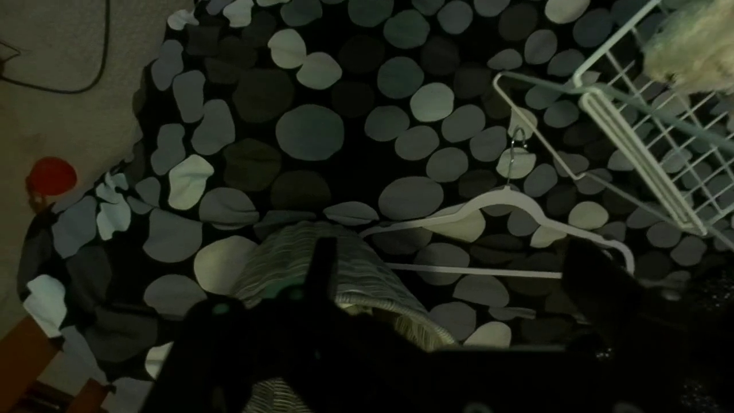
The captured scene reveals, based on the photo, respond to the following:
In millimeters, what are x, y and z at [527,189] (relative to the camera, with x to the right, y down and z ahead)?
(224, -27, 599)

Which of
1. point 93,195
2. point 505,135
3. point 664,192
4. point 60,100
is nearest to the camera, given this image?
point 664,192

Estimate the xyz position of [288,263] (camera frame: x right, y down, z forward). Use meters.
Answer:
(-0.081, 0.055, 0.419)

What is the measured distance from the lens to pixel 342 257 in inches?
17.34

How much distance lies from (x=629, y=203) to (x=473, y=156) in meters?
0.26

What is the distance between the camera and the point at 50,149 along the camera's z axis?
133.5 centimetres

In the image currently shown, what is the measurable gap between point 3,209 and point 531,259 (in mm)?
1663

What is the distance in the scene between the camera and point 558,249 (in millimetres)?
638

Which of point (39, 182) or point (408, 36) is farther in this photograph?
point (39, 182)

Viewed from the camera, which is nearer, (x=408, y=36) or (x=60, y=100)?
(x=408, y=36)

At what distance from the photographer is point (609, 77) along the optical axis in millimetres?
527

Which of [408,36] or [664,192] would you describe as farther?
[408,36]

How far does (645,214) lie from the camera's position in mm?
629

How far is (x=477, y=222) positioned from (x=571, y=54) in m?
0.25

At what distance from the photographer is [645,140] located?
1.865 ft

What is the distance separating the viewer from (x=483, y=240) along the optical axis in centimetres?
62.6

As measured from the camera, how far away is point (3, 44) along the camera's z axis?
120.5 cm

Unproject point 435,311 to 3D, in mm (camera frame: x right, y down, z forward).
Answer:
(104, 165, 671)

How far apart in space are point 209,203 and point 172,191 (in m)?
0.06

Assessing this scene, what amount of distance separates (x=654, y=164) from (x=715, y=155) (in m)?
0.27

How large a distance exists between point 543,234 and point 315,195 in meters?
0.34

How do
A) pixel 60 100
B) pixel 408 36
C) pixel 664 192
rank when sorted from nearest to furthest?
pixel 664 192 → pixel 408 36 → pixel 60 100

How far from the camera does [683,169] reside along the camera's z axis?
1.916ft
